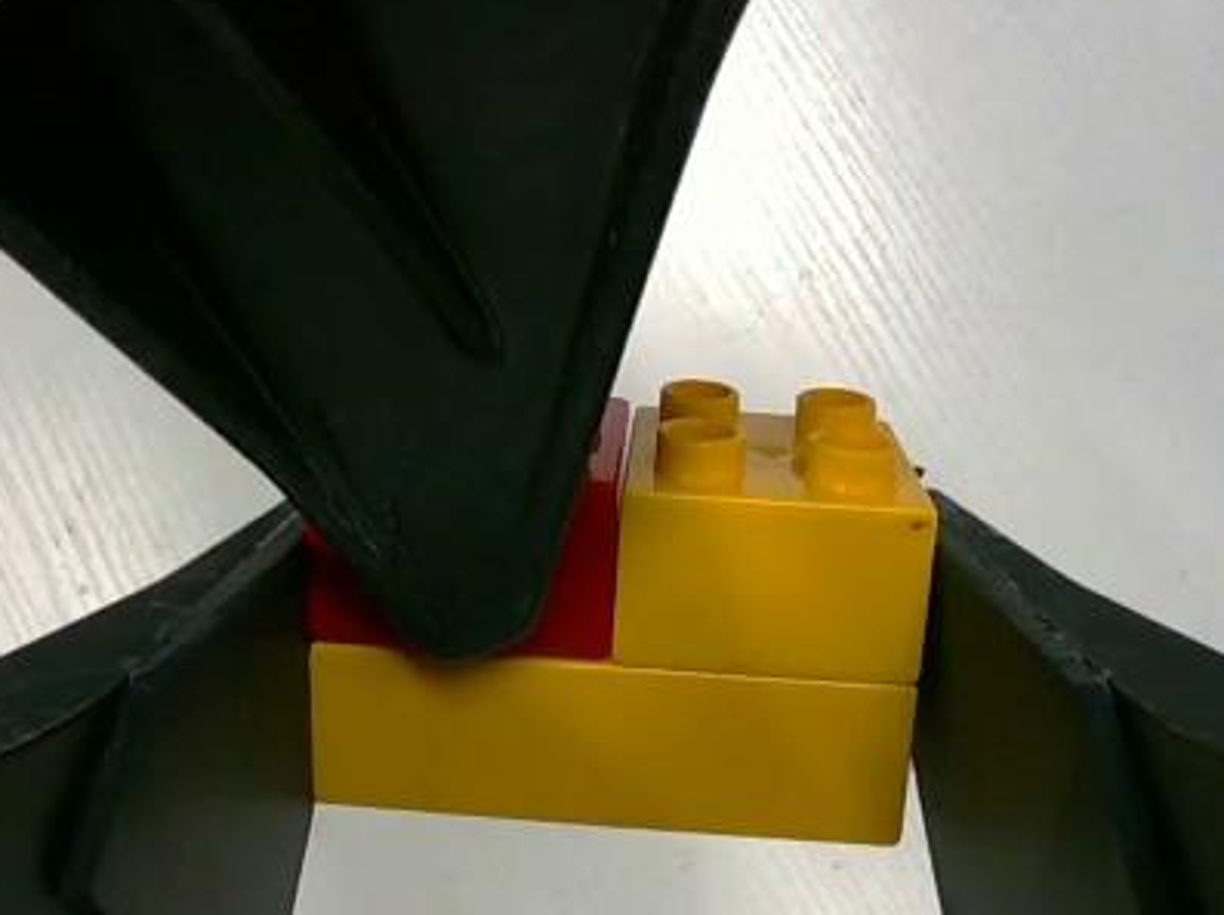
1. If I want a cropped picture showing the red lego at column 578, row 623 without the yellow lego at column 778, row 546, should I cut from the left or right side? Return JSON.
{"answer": "right"}
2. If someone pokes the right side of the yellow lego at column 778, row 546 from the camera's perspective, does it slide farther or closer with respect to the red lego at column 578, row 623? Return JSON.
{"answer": "closer"}
